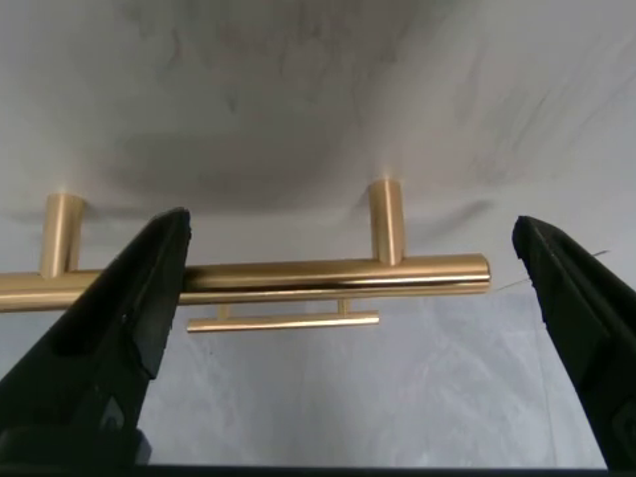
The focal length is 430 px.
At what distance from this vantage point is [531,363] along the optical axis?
482 millimetres

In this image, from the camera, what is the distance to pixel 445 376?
0.48m

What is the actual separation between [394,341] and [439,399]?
0.08 metres

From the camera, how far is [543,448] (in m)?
0.46

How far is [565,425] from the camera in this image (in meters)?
0.47

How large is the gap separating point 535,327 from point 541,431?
11.1 centimetres

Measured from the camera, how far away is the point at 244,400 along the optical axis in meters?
0.47

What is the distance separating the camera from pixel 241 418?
468 millimetres

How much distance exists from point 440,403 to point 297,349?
0.17 meters

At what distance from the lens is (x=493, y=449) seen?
1.509 ft

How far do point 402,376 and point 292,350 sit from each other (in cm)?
12.5

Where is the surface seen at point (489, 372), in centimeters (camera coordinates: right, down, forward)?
(19.2, 15.1, 48.0)

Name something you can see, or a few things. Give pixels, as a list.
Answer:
- bottom drawer handle [284, 318]

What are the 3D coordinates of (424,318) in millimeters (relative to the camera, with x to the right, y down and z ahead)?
(122, 92, 492)

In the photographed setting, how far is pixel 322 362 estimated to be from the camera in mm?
482
